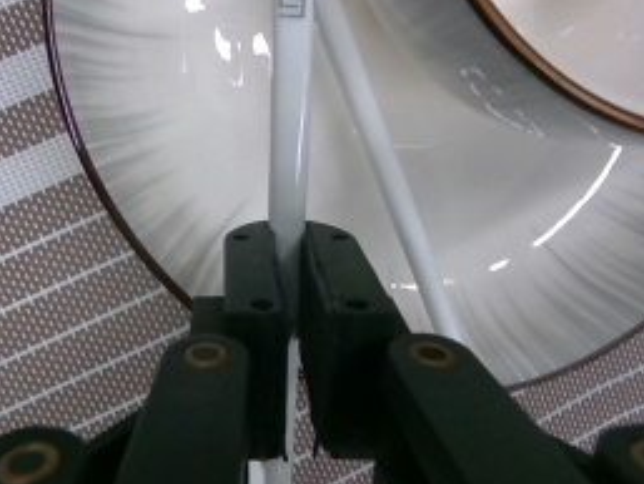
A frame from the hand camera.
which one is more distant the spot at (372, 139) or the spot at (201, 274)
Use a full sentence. Between the spot at (372, 139) and the spot at (201, 274), the greater distance from the camera belongs to the spot at (372, 139).
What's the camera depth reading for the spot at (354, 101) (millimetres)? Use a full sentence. In camera coordinates, the spot at (354, 101) has a depth of 148mm.
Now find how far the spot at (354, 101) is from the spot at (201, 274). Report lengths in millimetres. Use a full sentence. In the real scene, the spot at (201, 274) and the spot at (354, 101) are separated by 63mm, point to point.
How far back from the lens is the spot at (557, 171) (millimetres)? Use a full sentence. From where the picture was taken, the spot at (557, 171) is about 163mm away.
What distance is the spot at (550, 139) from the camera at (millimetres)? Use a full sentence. Seen from the camera, the spot at (550, 139) lies at a depth of 162mm.
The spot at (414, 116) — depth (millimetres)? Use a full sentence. Relative to the camera, the spot at (414, 116) sits at a depth of 153mm.
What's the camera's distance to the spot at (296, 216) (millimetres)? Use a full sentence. In camera coordinates, the spot at (296, 216) has a depth of 97mm.
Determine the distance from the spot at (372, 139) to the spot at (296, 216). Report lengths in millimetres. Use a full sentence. The spot at (296, 216) lies at a distance from the spot at (372, 139) of about 62mm.
